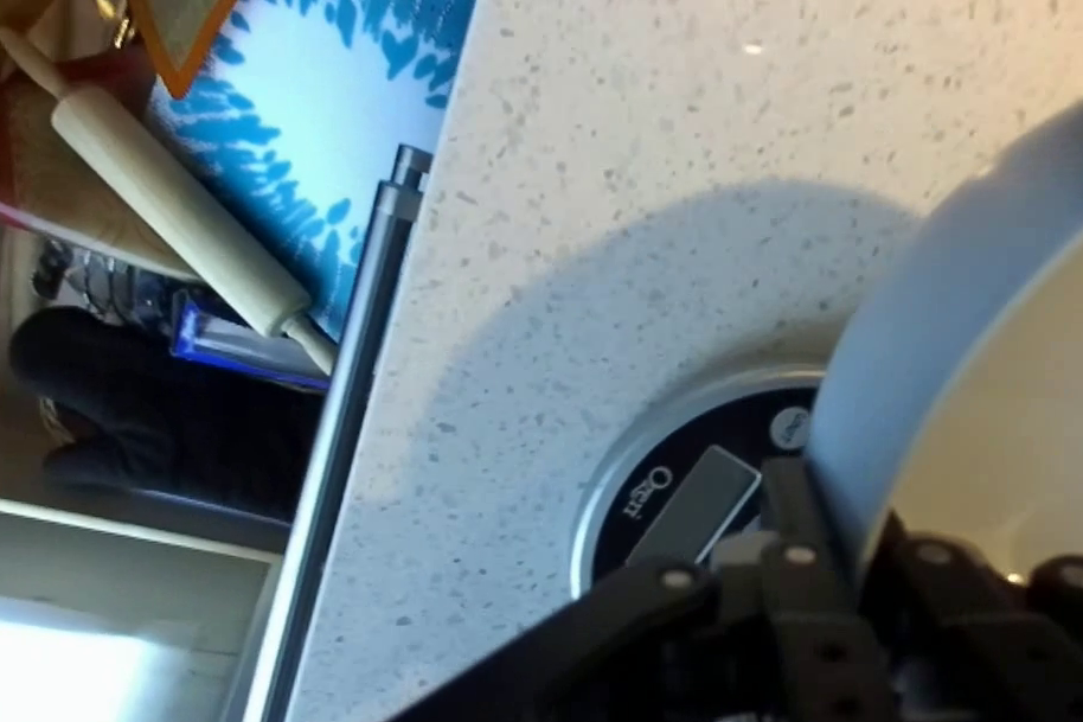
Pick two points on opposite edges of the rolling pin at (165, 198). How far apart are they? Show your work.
True size ≈ 6.0 cm
Endpoints: (143, 221), (190, 174)
Size in the image = √((190 − 143)² + (221 − 174)²) = 66 px
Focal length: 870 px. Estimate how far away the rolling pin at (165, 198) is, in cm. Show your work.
Distance from the camera = focal length × true size / size in the image = 870 × 6.0 / 66 = 79.1 cm
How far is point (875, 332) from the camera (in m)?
0.152
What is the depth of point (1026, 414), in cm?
19.2
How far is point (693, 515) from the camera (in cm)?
29.8
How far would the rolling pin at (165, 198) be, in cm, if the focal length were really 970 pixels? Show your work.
Distance from the camera = focal length × true size / size in the image = 970 × 6.0 / 66 = 88.2 cm
